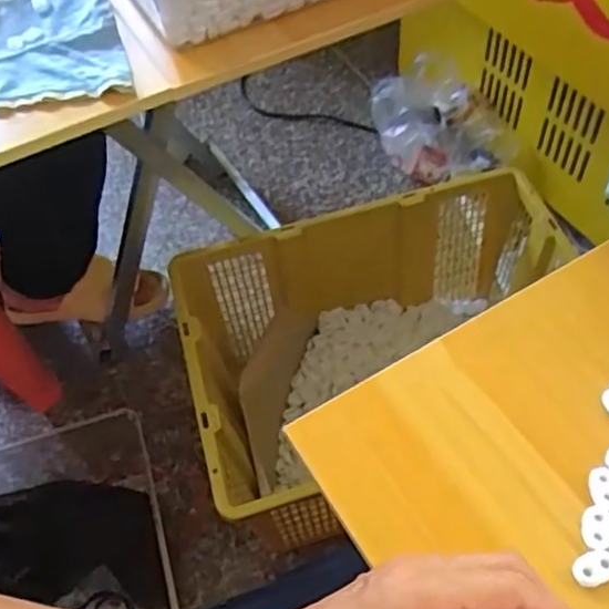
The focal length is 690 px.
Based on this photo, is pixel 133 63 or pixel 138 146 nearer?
pixel 133 63

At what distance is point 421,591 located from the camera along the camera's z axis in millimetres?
259

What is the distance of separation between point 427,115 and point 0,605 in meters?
1.09

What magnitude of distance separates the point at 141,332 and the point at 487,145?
64.4 centimetres

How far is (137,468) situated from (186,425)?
0.09 m

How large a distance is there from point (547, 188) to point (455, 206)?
0.29 meters

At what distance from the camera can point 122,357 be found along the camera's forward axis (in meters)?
1.07

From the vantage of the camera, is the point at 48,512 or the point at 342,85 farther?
the point at 342,85

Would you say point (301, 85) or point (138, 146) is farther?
point (301, 85)

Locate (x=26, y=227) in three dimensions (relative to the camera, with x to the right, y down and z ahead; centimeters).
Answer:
(-32.8, -9.0, 84.0)

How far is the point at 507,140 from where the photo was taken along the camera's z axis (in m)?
1.12

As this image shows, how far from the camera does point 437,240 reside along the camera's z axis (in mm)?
950

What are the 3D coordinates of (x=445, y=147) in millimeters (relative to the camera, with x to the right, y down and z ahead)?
(246, -271, 1204)

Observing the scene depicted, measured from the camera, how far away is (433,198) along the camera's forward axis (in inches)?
35.14

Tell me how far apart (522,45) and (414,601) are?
3.031 feet

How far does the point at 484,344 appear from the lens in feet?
1.36

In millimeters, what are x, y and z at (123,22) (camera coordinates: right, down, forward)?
(-164, -255, 651)

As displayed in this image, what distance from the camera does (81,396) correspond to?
101.7 cm

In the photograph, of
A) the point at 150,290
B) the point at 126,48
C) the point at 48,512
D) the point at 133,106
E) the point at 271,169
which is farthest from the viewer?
the point at 271,169

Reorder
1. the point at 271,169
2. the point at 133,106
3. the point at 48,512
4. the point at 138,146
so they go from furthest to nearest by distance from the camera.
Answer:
the point at 271,169
the point at 48,512
the point at 138,146
the point at 133,106

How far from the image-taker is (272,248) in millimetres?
882

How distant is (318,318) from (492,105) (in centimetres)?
47.1

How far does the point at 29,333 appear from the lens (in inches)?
41.41
